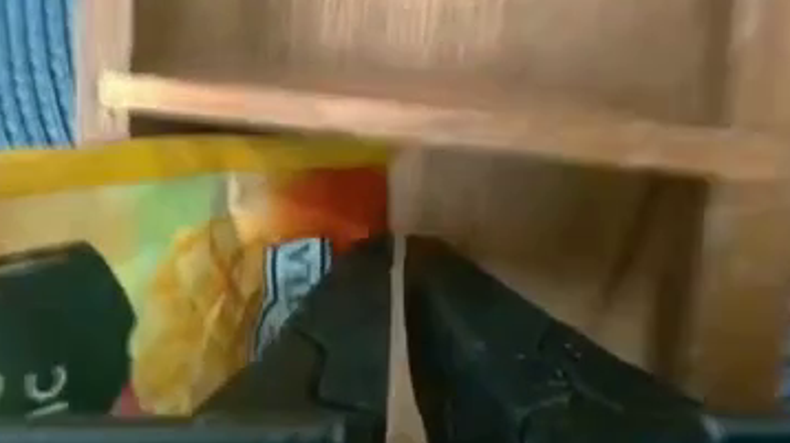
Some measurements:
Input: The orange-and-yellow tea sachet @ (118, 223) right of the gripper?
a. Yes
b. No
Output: b
